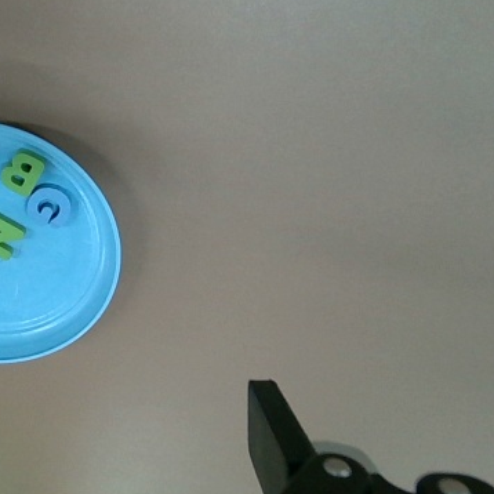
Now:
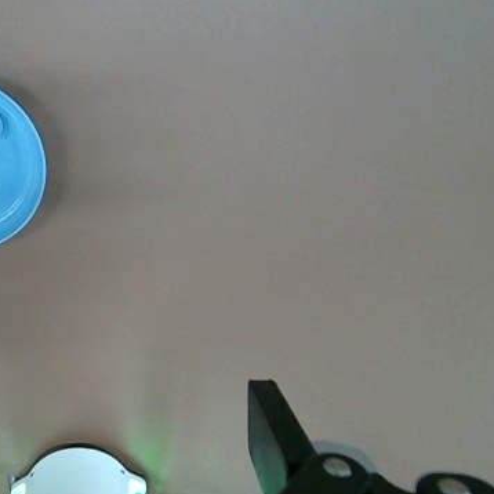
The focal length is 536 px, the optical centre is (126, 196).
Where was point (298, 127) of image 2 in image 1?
[459, 310]
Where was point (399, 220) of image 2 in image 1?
out of view
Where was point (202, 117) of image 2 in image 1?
[342, 267]
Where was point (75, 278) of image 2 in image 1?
[101, 410]
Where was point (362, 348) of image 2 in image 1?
out of view
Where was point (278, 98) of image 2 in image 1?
[450, 269]
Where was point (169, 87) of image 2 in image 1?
[315, 219]
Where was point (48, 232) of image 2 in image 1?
[85, 352]
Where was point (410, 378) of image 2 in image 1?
out of view
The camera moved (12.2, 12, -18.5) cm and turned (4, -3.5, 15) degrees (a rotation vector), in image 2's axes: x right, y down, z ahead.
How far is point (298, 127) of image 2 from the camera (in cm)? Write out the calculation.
Same point in image 1: (459, 310)
Lens distortion: small
With the camera's turn undone = (459, 310) rotated by (-4, 3.5, -15) degrees = (535, 255)
Disparity in x = 535 - 298 = 237 px
Pixels from centre = 535 - 126 = 409 px
Depth = (focal length * move right - pixels from centre * move ahead) / disparity = (536 * 12.2 - 409 * (-18.5)) / 237 = (6539.2 - (-7566.5)) / 237 = 14105.7 / 237 = 59.5 cm
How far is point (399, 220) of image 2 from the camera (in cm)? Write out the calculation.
Same point in image 1: out of view, so can't triangulate
Depth ~ 63.1 cm
